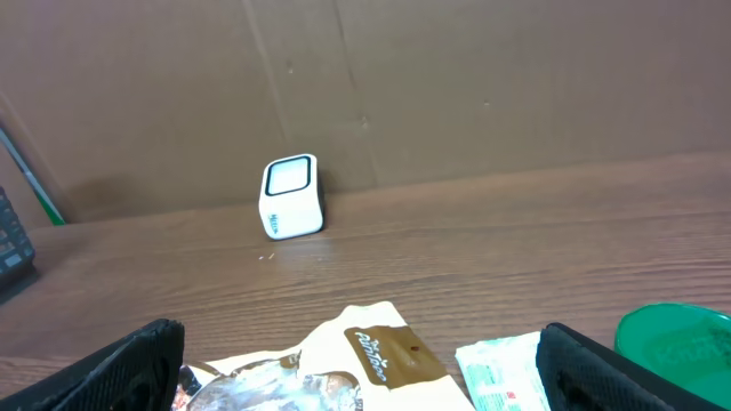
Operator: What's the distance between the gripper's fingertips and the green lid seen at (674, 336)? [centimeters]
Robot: 18.4cm
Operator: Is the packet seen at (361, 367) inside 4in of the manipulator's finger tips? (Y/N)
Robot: N
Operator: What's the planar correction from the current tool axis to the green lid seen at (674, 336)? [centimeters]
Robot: right 15.7cm and down 6.6cm
